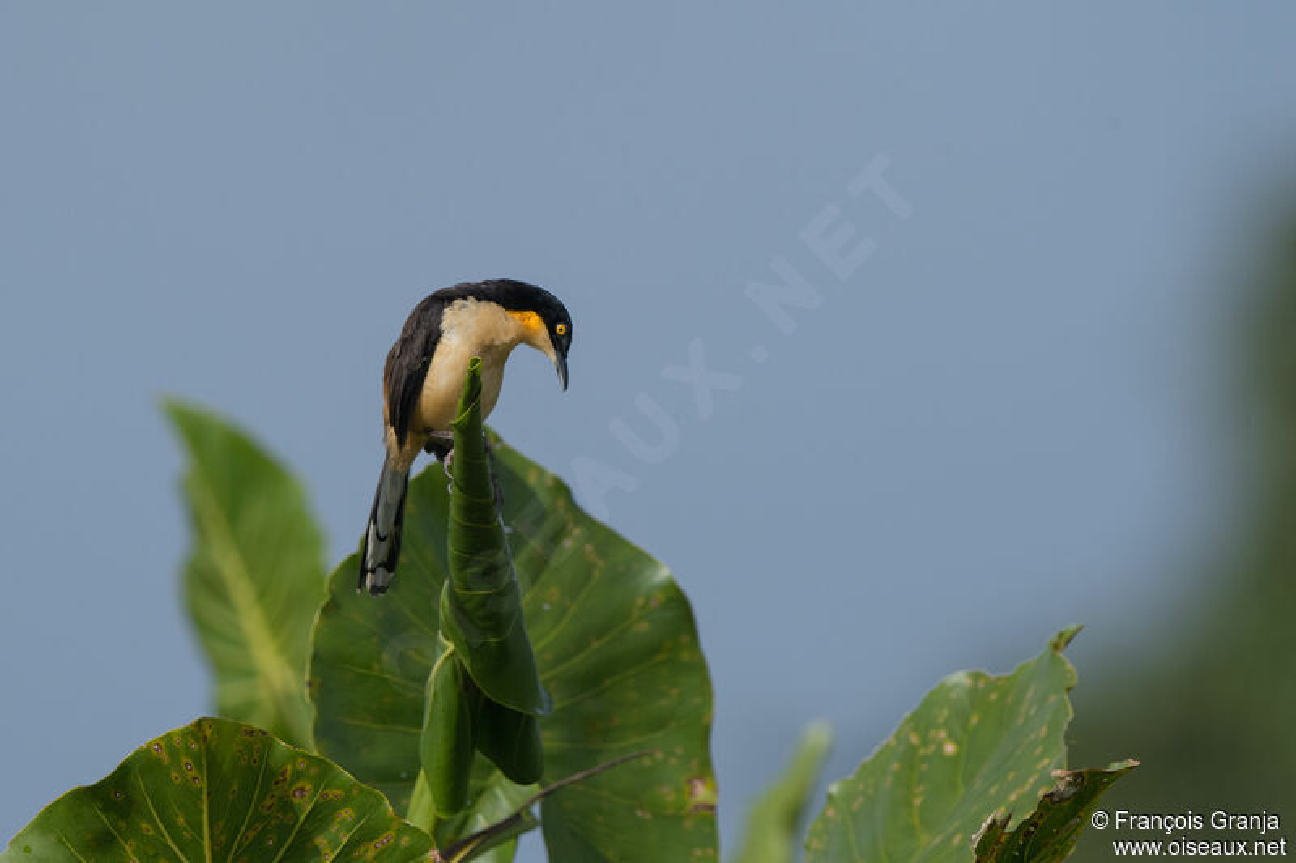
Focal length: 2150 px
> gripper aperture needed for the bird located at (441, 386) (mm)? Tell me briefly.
Just about 58 millimeters.
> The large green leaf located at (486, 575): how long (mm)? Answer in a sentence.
I'd put the large green leaf located at (486, 575) at 200 millimeters.
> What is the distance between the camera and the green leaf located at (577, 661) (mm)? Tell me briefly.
1252 millimeters from the camera.
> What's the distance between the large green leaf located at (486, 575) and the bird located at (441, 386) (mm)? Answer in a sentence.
It comes to 109 millimeters.
